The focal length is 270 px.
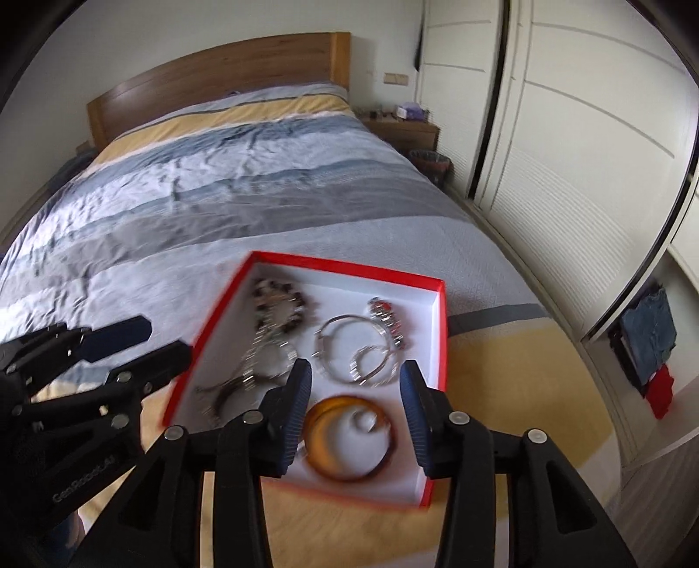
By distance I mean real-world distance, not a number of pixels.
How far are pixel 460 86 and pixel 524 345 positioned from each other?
4.746 ft

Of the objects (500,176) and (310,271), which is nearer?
(310,271)

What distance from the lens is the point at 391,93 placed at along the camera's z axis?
4.715ft

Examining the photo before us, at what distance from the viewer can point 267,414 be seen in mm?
77

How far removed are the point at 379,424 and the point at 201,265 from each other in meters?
0.278

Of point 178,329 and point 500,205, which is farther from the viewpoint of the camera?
point 500,205

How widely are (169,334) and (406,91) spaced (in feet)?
6.445

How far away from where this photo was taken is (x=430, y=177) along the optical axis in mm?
1354

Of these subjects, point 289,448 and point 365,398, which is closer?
point 289,448

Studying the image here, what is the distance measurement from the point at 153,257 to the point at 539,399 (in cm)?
51.4

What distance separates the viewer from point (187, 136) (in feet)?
2.835

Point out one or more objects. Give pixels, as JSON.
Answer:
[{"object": "dark beaded bracelet", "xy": [278, 297]}, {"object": "amber bangle", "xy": [317, 415]}, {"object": "red-stoned silver bracelet", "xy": [385, 313]}]

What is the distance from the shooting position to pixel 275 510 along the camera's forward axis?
0.476ft

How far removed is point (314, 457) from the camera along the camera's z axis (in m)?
0.174

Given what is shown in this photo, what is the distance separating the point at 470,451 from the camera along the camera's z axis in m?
0.059

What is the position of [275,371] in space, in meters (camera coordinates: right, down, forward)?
(-0.070, 0.065, 0.222)

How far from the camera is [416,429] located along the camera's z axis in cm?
8.2

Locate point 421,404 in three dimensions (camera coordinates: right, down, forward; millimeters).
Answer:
(22, 36, 84)
